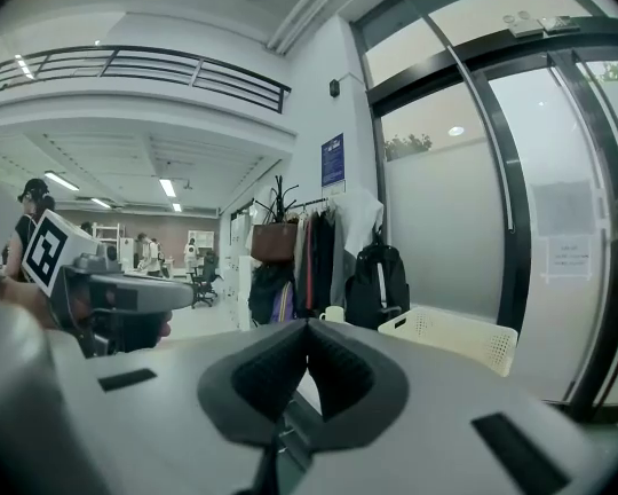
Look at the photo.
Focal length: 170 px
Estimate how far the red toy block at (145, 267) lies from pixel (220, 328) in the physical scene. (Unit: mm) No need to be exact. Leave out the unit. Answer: Red toy block not visible
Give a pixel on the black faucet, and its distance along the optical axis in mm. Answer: No black faucet in view
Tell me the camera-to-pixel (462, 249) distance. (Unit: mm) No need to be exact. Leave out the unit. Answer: 945
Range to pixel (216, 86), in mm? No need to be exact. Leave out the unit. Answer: 1534
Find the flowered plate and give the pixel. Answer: Not in the image
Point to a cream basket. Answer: (451, 337)
